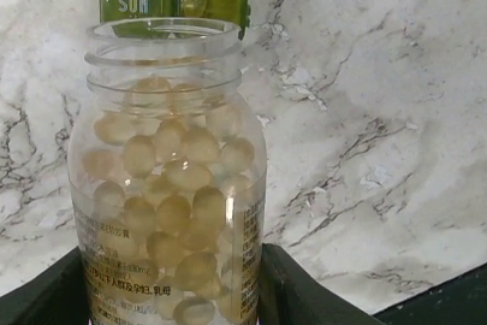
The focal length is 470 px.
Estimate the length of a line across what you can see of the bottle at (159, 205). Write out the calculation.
Actual size ≈ 4.5 cm
Opposite edges: (73, 205), (262, 205)
Size in the image = 262 - 73 = 189 px
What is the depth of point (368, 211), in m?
0.256
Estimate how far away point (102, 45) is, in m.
0.097
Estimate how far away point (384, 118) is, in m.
0.228
